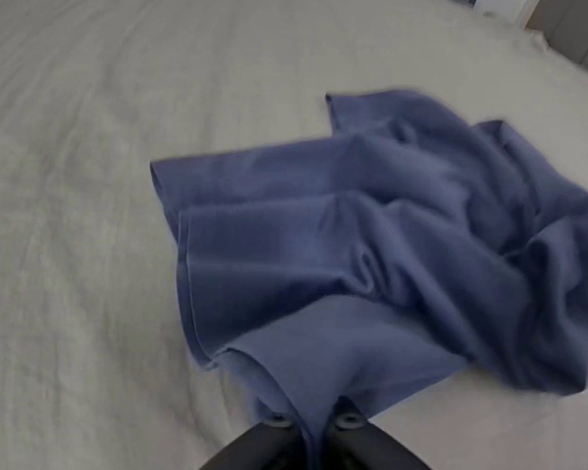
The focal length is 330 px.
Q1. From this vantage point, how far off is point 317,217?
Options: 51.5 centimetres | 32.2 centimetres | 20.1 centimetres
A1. 20.1 centimetres

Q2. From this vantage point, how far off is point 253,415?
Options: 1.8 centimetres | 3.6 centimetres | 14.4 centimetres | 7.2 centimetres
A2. 14.4 centimetres

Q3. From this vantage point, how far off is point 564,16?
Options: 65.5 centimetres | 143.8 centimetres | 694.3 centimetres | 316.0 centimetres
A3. 65.5 centimetres

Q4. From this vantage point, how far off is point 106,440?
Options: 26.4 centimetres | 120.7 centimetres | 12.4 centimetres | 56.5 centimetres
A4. 12.4 centimetres

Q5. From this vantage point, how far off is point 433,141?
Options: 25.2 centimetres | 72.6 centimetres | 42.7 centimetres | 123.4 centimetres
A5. 25.2 centimetres

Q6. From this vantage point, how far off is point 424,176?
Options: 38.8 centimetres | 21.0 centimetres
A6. 21.0 centimetres

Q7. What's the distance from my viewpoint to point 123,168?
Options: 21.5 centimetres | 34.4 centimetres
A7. 21.5 centimetres

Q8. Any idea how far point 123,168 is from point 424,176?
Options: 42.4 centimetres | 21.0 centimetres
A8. 21.0 centimetres

